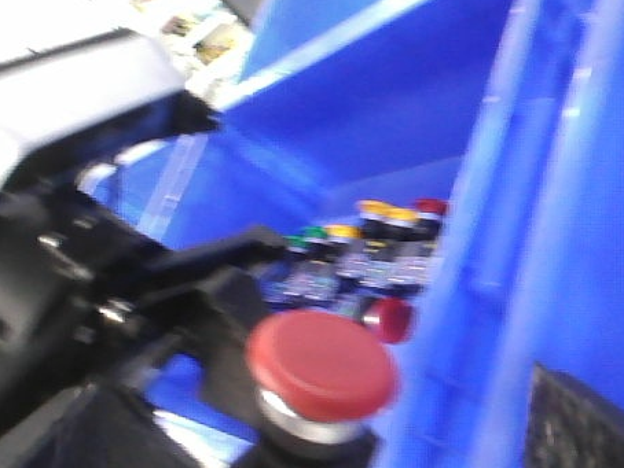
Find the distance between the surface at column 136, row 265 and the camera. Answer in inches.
8.1
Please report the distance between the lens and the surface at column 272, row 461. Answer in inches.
6.6
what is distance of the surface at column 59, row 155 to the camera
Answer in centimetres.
18.2
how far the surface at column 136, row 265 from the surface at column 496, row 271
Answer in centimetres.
15.4
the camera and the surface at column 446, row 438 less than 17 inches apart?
yes
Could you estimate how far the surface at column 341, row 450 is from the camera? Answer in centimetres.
16.8
